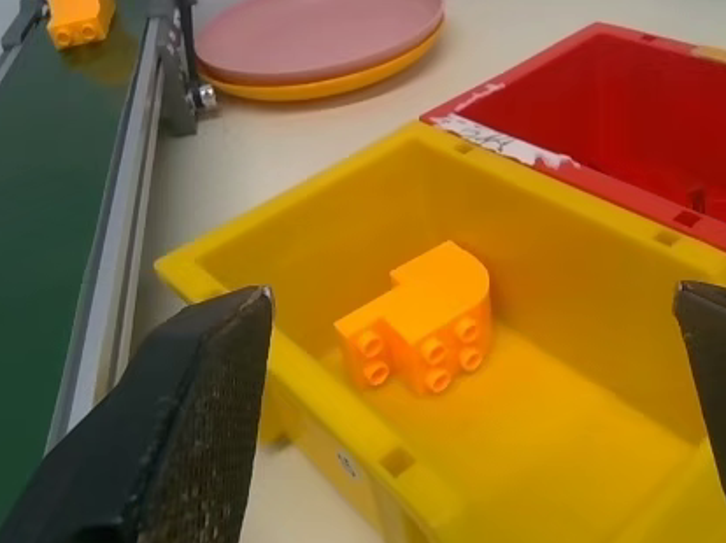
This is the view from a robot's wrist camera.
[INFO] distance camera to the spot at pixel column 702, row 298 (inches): 4
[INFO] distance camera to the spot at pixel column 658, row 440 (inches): 10
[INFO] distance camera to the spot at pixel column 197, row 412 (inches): 3
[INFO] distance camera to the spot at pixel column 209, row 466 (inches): 3
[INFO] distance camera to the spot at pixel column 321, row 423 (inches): 7
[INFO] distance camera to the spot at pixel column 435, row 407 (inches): 11
